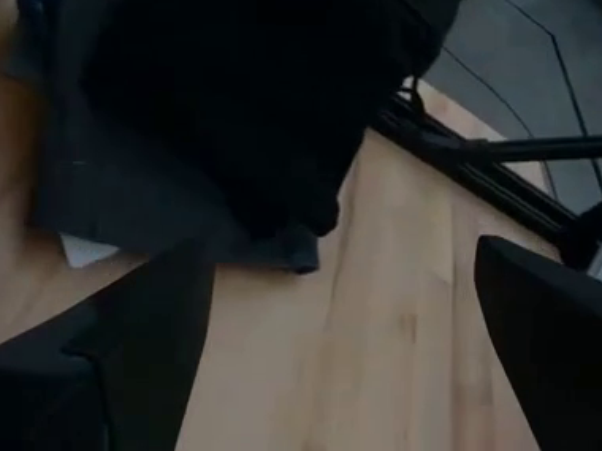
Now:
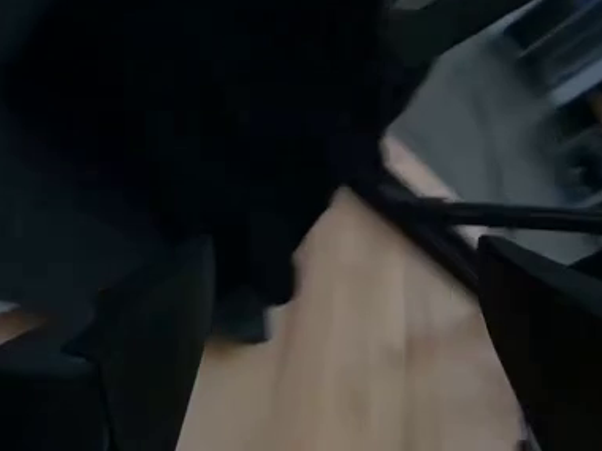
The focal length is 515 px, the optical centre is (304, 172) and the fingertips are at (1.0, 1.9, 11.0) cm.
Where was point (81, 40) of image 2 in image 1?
[138, 43]
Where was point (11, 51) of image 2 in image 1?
[89, 60]
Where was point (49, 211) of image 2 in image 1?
[136, 176]
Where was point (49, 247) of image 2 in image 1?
[139, 203]
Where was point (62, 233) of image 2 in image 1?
[147, 192]
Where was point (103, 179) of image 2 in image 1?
[171, 147]
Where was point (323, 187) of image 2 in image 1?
[350, 137]
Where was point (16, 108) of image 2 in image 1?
[100, 101]
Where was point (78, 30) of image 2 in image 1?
[134, 36]
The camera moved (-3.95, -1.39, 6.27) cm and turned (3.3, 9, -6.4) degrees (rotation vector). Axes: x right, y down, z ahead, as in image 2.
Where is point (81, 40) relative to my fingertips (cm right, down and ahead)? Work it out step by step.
In image 1: (138, 43)
Lens distortion: small
Corrected for the turn = (138, 43) rotated by (-3.3, -9, 6.4) degrees = (61, 44)
Shift in x = 61 - 81 = -20 px
Pixels from centre = 61 - 304 = -243 px
Depth = (focal length * move right - pixels from centre * move ahead) / shift = (515 * (-3.95) - (-243) * 6.27) / (-20) = (-2034.25 - (-1523.61)) / (-20) = -510.64 / (-20) = 25.5 cm
Right of the camera ~ -11.2 cm
Down from the camera ~ -6.6 cm
From the fingertips = (right, down, depth) - fingertips = (-11.2, -6.6, 25.5) - (1.0, 1.9, 11.0) = (-12.2, -8.5, 14.5) cm
Between the fingers? no
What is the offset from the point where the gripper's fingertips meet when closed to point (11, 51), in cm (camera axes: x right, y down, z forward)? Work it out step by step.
In image 1: (89, 60)
Lens distortion: small
Corrected for the turn = (89, 60) rotated by (-3.3, -9, 6.4) degrees = (4, 54)
Shift in x = 4 - 11 = -7 px, too small to triangulate
Estimated depth ~ 24.2 cm
Right of the camera ~ -13.9 cm
Down from the camera ~ -5.8 cm
From the fingertips = (right, down, depth) - fingertips = (-13.9, -5.8, 24.2) - (1.0, 1.9, 11.0) = (-14.9, -7.7, 13.2) cm
Between the fingers? no
